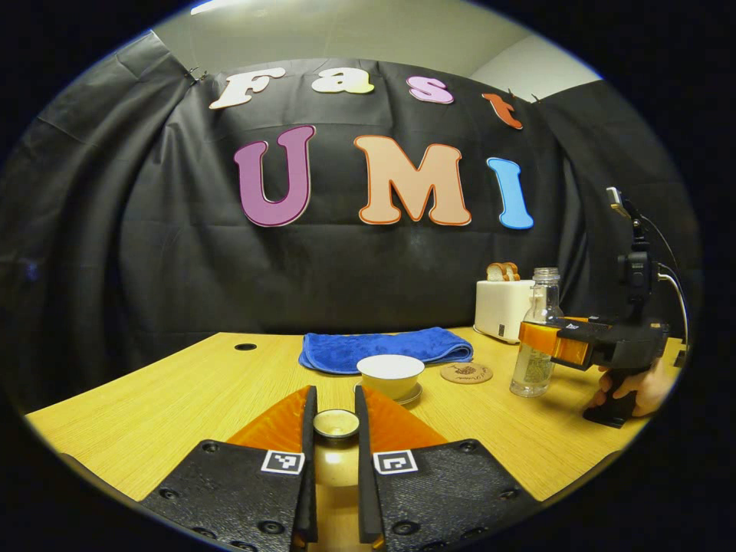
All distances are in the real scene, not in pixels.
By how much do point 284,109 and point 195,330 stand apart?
0.893 meters

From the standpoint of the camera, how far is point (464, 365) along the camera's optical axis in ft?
1.315

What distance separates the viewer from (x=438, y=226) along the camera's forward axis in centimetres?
70.0

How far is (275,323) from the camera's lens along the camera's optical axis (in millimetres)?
657

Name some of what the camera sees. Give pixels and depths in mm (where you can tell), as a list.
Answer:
- white toaster [502,308]: 537 mm
- water bottle [530,373]
- teacup lid [336,423]
- round coaster [466,373]: 366 mm
- folded blue cloth [383,349]: 450 mm

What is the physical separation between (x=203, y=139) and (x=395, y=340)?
0.945 m

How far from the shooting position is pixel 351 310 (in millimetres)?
683

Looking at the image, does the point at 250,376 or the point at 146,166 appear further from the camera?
the point at 146,166

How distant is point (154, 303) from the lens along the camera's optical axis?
50.8 cm

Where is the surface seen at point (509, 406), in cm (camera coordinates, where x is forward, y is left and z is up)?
(24.1, -19.5, -19.0)

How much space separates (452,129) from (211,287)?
1.024 meters

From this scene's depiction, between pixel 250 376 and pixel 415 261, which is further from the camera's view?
pixel 415 261

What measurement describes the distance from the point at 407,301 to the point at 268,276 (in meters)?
0.404

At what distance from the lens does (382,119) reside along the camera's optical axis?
678 millimetres

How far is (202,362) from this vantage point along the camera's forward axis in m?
0.382

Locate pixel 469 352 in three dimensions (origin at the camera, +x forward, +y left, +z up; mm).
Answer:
(440, -207, -169)

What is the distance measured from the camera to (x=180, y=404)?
0.213m
